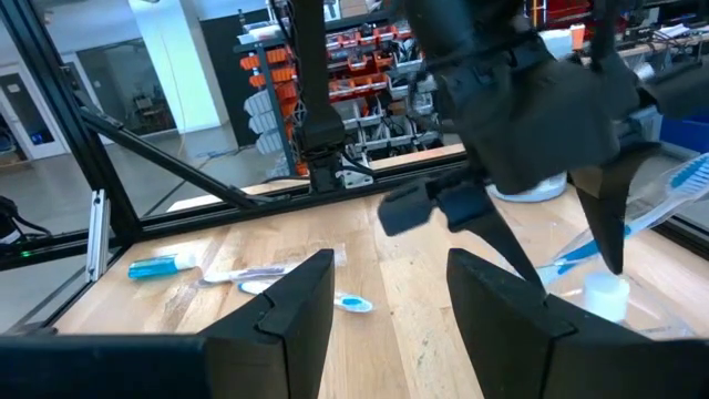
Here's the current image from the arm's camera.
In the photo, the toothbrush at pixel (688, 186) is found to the right of the gripper.
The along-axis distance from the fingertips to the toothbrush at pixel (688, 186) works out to 7.9 cm.
